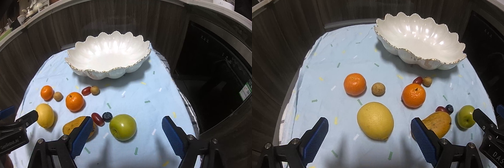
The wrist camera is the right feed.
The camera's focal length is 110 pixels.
Prompt: Which one is less deep in the scene, the white scalloped bowl at <421, 41> or the yellow citrus at <375, 120>?
(A) the yellow citrus (B) the white scalloped bowl
Response: (A) the yellow citrus

Prompt: Tell me the distance from the viewpoint to the light blue cloth at <338, 59>.
(A) 61 centimeters (B) 29 centimeters
Response: (B) 29 centimeters

Prompt: From this photo, how wide is the yellow citrus at <375, 120>?
(A) 2 centimeters (B) 11 centimeters (C) 3 centimeters (D) 6 centimeters
Response: (D) 6 centimeters

Prompt: Estimate depth: the mango at <437, 124>.
(A) 15 centimeters (B) 9 centimeters
Response: (A) 15 centimeters

